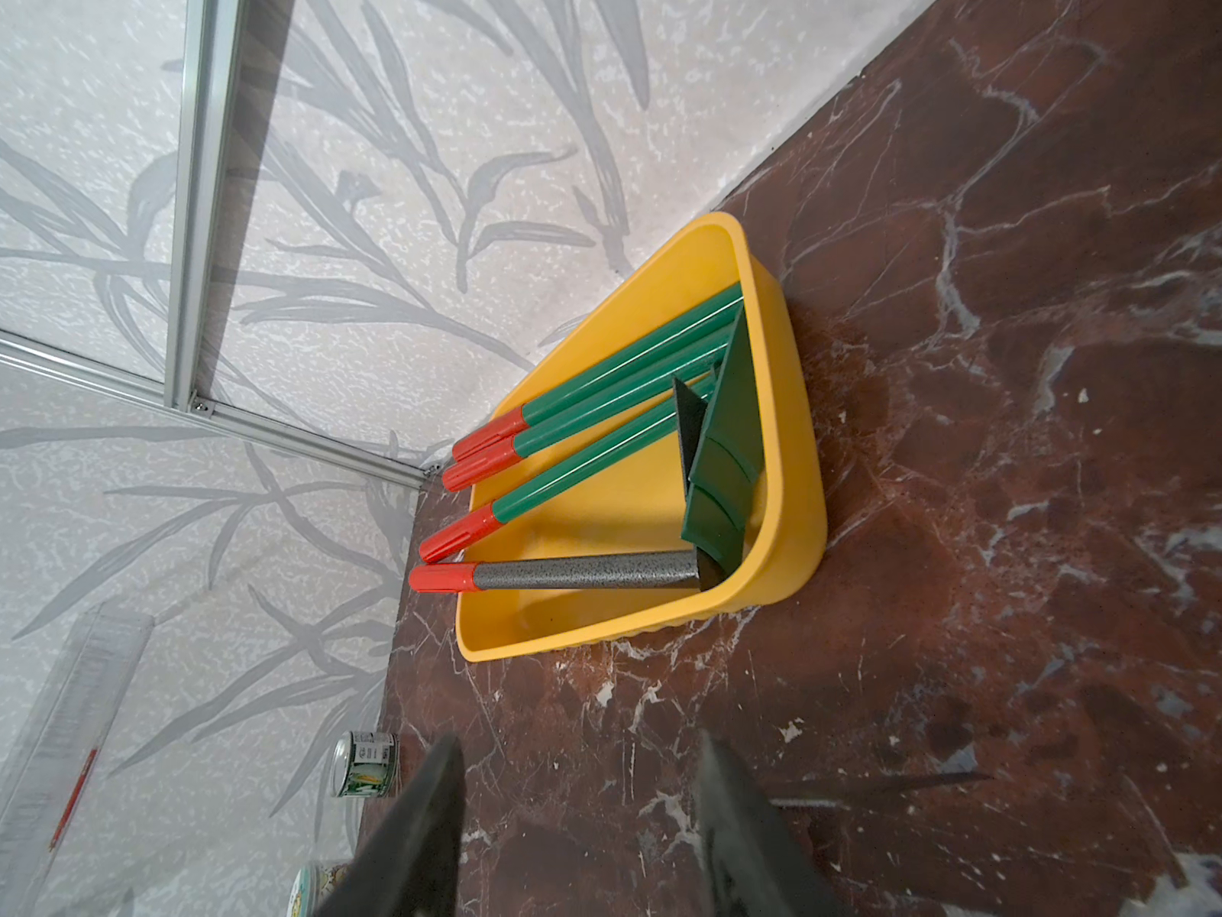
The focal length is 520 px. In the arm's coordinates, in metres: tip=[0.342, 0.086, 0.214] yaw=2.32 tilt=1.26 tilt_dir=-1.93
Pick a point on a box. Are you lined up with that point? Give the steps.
Box: pixel (574, 636)
Where the gripper would land, going straight down: (1019, 787)
Gap right in the image ≈ -0.187 m
Gap up in the image ≈ 0.080 m
Image right, in the arm's axes = (cos(yaw), sin(yaw)) = (cos(2.32), sin(2.32)) = (-0.681, 0.732)
Image up, in the arm's axes = (-sin(yaw), cos(yaw)) = (-0.732, -0.681)
Move = gap right × image right + gap up × image up = -0.187 × (-0.681, 0.732) + 0.080 × (-0.732, -0.681) = (0.069, -0.191) m
Goal = tip + move = (0.342, 0.086) + (0.069, -0.191) = (0.411, -0.105) m
Distance to move = √(0.069² + (-0.191)²) = 0.203 m
Lined up (within 0.02 m)? 0.203 ≥ 0.02, so no
